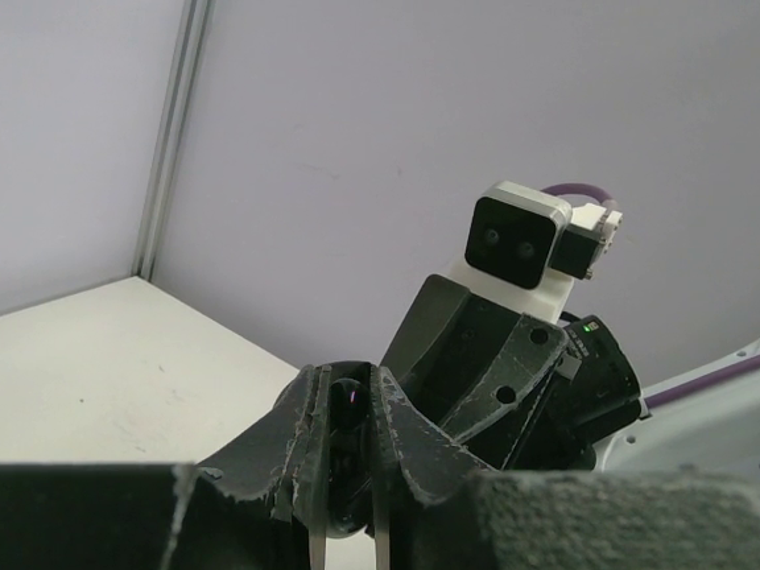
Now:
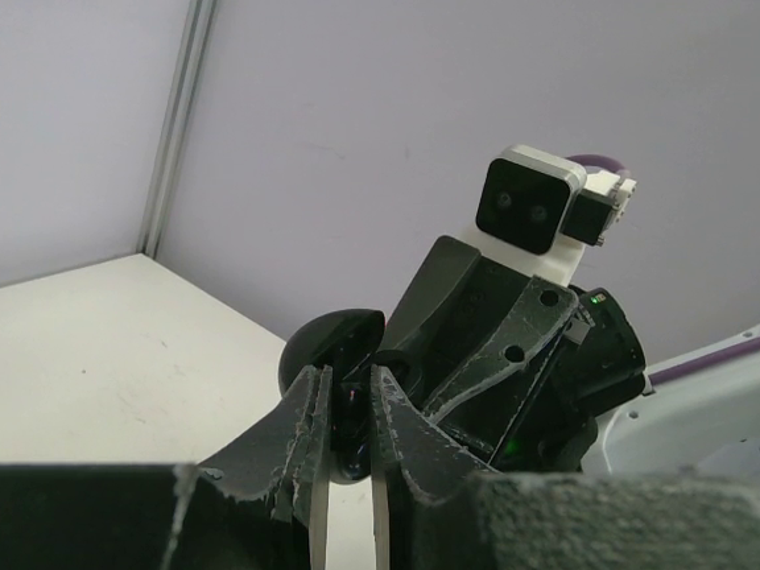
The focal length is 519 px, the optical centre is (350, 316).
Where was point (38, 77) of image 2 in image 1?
[32, 106]
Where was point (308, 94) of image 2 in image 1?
[301, 115]
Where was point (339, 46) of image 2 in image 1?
[332, 68]
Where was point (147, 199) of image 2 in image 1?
[142, 222]
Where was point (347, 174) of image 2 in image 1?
[342, 195]
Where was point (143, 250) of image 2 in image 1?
[138, 272]
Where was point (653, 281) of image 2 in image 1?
[650, 296]
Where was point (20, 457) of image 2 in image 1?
hidden
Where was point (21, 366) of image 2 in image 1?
[18, 397]
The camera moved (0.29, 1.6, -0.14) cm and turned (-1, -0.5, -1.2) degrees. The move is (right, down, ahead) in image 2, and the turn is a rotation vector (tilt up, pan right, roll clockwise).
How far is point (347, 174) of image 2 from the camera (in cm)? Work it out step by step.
Same point in image 1: (342, 195)
Lens distortion: small
Corrected for the turn = (342, 195) rotated by (1, 0.5, 1.2) degrees = (349, 185)
Parallax in y = 185 - 174 = 11 px
Pixels from centre = 185 - 316 = -131 px
Depth = (focal length * move down - pixels from centre * move ahead) / parallax = (519 * 1.6 - (-131) * (-0.14)) / 11 = (830.4 - 18.34) / 11 = 812.06 / 11 = 73.8 cm
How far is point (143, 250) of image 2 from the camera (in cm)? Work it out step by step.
Same point in image 1: (138, 272)
Lens distortion: small
Corrected for the turn = (138, 272) rotated by (1, 0.5, 1.2) degrees = (144, 259)
Parallax in y = 259 - 250 = 9 px, too small to triangulate
Depth by eye ~ 91.5 cm
